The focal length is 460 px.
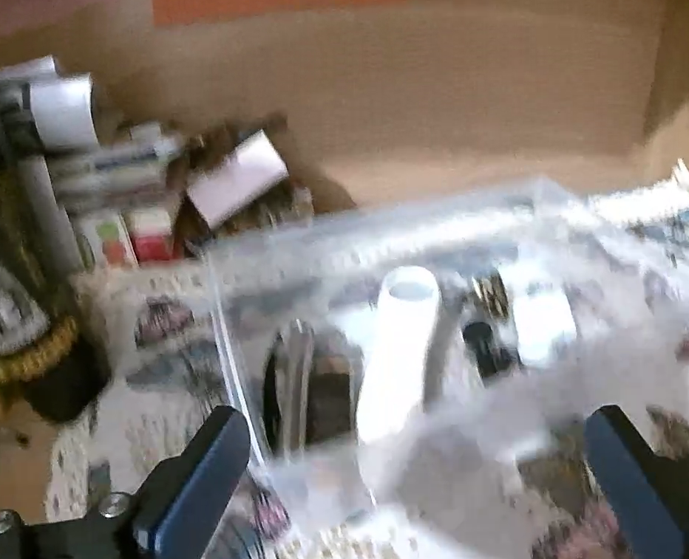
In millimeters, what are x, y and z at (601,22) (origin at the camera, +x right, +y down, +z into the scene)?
(256, -275, 363)

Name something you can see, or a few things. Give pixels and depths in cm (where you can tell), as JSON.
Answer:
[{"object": "silver pen", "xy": [291, 387], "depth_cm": 25.7}, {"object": "black small microphone", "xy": [487, 353], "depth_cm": 26.8}, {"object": "clear plastic box", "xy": [241, 357]}, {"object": "dark amber tube", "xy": [333, 393], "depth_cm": 25.0}]

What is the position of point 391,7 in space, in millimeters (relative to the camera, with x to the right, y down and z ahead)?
(32, -231, 335)

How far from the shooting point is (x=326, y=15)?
0.330 m

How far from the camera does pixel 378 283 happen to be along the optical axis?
13.52 inches

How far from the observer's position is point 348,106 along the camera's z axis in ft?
1.254

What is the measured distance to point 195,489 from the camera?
0.083 metres

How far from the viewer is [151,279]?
11.94 inches

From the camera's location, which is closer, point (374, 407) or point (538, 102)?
point (374, 407)

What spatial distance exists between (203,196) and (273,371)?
0.139 m

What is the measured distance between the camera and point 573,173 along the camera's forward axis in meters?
0.467

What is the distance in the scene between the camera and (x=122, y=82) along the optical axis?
0.322m

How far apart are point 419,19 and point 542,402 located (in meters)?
0.324

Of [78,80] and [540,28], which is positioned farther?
[540,28]

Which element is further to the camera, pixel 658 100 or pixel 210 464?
pixel 658 100

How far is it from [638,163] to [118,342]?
1.921ft

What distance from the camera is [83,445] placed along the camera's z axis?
234 mm

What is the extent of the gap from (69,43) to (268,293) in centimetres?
27.3
